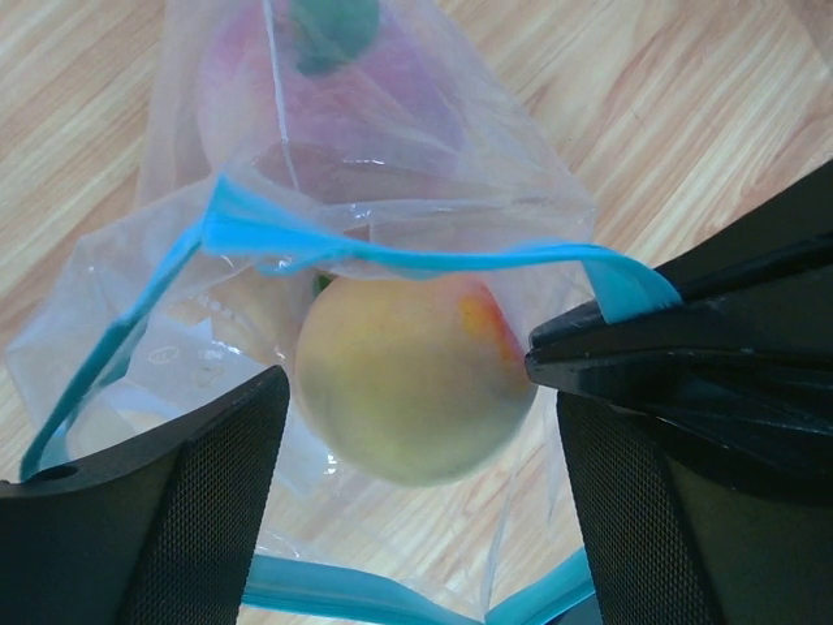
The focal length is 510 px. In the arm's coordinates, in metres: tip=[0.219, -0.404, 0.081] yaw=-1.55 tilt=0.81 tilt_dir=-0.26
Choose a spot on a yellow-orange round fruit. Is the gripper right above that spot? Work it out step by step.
Yellow-orange round fruit: at (414, 389)
Going straight down, the gripper lands at: (421, 386)
Offset right in the picture ≈ -0.008 m
Offset up in the picture ≈ 0.004 m
Picture right, in the arm's axes = (cos(yaw), sin(yaw)) = (cos(-1.55), sin(-1.55)) = (0.021, -1.000)
Picture up, in the arm's axes = (-sin(yaw), cos(yaw)) = (1.000, 0.021)
Move = offset right * picture right + offset up * picture up = -0.008 * (0.021, -1.000) + 0.004 * (1.000, 0.021) = (0.004, 0.008) m
New position = tip + move = (0.219, -0.404) + (0.004, 0.008) = (0.223, -0.396) m
Length of the move = sqrt(0.004^2 + 0.008^2) = 0.009 m
Lined up (within 0.02 m)? 0.009 < 0.02, so yes
